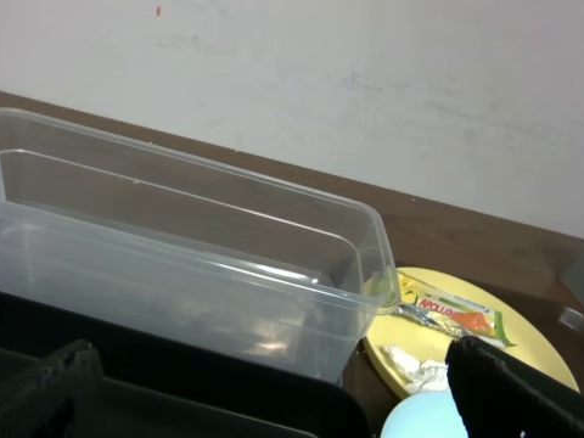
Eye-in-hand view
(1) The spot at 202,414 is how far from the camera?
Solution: 9.7in.
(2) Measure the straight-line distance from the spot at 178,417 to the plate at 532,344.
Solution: 12.6in.
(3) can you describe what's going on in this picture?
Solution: a clear, empty-looking plastic container stands next to a black container, with a round yellow plate to the right. the plate holds a wrapper marked apollo and a crumpled white piece of something, and a pale blue rounded object is in front of it. black gripper fingers show at the lower edges, and there's a plain whitish wall behind.
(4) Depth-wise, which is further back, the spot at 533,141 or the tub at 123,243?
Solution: The spot at 533,141.
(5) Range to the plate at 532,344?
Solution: 14.6in.
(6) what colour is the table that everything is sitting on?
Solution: dark brown
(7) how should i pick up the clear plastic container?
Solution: grip it by the rim
